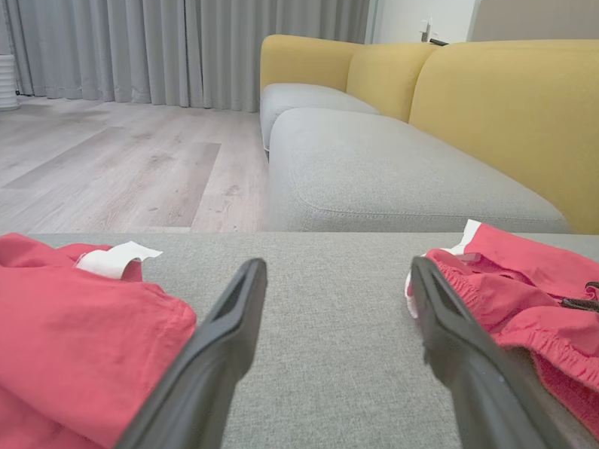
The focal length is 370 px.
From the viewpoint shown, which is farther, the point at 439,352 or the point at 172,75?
the point at 172,75

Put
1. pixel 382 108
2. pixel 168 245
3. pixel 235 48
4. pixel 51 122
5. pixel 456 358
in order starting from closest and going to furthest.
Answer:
pixel 456 358 < pixel 168 245 < pixel 382 108 < pixel 51 122 < pixel 235 48

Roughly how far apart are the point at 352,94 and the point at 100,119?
67.80 inches

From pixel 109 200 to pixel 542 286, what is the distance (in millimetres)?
1449

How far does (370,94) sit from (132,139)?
4.577ft

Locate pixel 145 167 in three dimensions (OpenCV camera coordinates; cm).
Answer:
(-70.0, -26.0, 177.3)

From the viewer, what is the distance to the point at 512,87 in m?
0.954

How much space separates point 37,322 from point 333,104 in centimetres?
175.9

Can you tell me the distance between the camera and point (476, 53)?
1.184 meters

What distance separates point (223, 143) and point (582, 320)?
2278 mm

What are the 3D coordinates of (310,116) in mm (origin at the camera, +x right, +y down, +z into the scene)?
(40, -377, 1303)

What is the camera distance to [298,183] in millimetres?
702

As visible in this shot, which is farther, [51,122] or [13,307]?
[51,122]

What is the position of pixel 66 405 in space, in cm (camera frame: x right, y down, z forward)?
(-8.0, 6.3, 13.0)

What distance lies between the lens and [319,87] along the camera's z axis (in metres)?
2.507

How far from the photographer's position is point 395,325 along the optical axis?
262 mm

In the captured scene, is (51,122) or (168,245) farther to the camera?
(51,122)

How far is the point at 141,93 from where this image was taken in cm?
338.5

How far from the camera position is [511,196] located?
0.691m

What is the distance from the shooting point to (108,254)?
9.66 inches

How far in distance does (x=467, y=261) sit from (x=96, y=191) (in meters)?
1.495

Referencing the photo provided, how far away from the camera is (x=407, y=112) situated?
1.646 meters

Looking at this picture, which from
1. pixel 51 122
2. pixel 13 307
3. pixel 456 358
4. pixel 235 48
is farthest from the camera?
pixel 235 48
